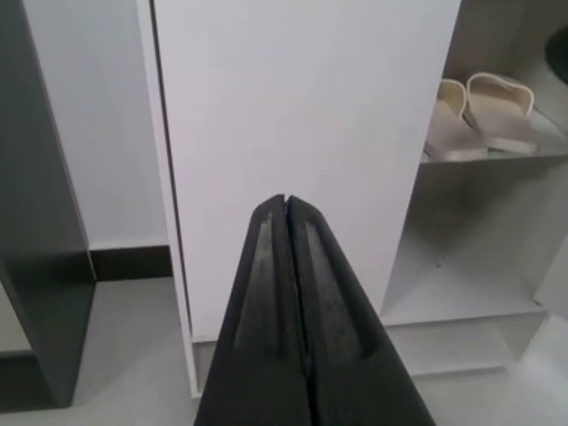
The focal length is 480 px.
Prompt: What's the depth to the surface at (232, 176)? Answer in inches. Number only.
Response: 15.7

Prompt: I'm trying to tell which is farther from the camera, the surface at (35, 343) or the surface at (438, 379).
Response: surface at (438, 379)

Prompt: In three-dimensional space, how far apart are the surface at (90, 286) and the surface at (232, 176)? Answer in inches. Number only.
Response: 16.2

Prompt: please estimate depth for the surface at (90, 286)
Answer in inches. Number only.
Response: 27.3

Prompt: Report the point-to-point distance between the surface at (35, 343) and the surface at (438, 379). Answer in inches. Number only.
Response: 19.6

